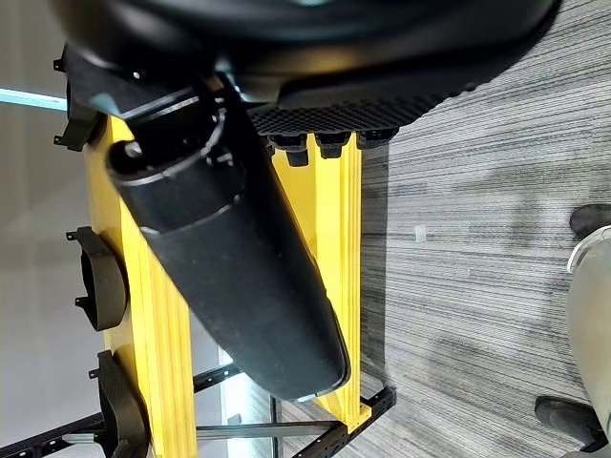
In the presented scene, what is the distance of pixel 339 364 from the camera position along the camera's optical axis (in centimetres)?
8.5

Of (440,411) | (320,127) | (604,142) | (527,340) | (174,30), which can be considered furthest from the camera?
(440,411)

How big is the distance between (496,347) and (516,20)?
70.9 cm

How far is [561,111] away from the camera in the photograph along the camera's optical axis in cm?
48.8

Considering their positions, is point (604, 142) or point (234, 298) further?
point (604, 142)

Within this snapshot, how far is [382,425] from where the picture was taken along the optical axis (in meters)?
0.816

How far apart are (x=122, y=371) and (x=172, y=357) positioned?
176 millimetres

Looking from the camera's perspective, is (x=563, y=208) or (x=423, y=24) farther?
(x=563, y=208)

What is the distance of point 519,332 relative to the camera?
1.843ft

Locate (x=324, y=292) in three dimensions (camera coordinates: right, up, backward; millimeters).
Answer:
(6, -15, -80)

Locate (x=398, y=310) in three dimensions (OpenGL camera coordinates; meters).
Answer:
(0.248, -0.193, -0.751)

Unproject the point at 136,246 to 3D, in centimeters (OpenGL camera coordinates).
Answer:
(-23.1, -1.4, -40.0)

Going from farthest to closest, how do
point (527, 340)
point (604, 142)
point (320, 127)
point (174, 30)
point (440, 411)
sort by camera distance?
point (440, 411)
point (527, 340)
point (604, 142)
point (320, 127)
point (174, 30)

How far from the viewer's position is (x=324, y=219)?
2.149 feet

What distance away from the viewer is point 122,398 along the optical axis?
1.418ft

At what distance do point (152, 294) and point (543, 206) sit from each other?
66.0cm

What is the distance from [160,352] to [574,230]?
0.680 metres

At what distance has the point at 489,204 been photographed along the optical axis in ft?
1.911

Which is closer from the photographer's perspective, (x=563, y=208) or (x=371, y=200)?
(x=563, y=208)

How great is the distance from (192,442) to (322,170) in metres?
0.545

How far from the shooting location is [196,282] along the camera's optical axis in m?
0.062

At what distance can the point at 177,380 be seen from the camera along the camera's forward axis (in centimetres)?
40.2

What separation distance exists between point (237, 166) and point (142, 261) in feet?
1.247
